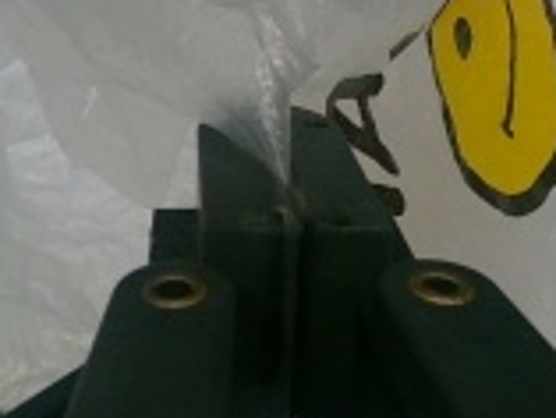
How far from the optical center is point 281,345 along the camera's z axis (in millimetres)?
85

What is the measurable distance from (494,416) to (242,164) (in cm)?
5.0

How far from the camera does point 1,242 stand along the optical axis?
0.848 ft

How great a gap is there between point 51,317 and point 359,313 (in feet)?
0.626

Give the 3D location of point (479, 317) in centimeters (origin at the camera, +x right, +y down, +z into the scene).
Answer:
(1.7, 0.9, 7.2)

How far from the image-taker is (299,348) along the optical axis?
0.084m

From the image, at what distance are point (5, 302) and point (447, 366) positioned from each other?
21.3 cm

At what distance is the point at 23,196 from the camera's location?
0.267m

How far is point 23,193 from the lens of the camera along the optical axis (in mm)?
267

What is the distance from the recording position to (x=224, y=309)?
71mm

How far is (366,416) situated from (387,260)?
16 millimetres

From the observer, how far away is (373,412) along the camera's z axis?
0.258 feet

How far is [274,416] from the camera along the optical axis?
8.7cm

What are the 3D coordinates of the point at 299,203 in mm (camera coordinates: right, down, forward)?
(2, -1, 87)

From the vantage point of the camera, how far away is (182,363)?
0.064 metres

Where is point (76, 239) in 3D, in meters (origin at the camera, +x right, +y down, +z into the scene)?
(-0.070, 0.010, 0.263)
